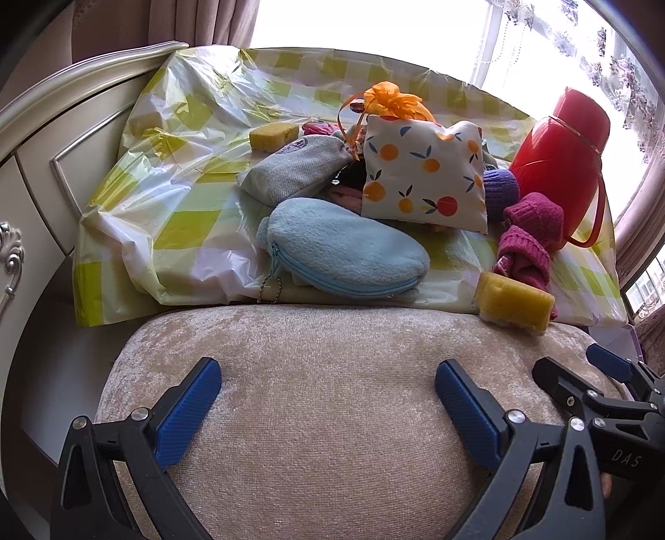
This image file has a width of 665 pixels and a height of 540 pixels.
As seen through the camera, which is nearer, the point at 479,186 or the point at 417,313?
the point at 417,313

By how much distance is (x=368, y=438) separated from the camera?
84mm

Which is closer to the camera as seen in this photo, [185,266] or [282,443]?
[282,443]

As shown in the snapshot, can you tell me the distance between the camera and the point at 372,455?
0.077 meters

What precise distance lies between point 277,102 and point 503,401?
0.565m

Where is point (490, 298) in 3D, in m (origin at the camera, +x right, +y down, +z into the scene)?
(0.100, 0.007, 0.135)

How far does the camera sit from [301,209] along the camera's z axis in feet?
0.564

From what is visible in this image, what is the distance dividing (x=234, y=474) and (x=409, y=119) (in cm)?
27.0

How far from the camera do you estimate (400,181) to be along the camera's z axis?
0.197m

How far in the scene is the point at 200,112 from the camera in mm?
288

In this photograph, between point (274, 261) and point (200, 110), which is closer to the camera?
point (274, 261)

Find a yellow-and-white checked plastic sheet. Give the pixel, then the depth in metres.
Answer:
(187, 175), 0.254 metres

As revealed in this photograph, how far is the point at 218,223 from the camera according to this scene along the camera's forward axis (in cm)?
21.1

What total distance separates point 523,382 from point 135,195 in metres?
0.330

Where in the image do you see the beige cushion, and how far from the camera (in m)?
(333, 416), 0.094 m

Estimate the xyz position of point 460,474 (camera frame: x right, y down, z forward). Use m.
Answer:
(0.048, 0.068, 0.065)

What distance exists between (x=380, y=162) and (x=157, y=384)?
0.229 m

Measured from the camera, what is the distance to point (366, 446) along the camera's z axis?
8.1cm

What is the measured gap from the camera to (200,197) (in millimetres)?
236
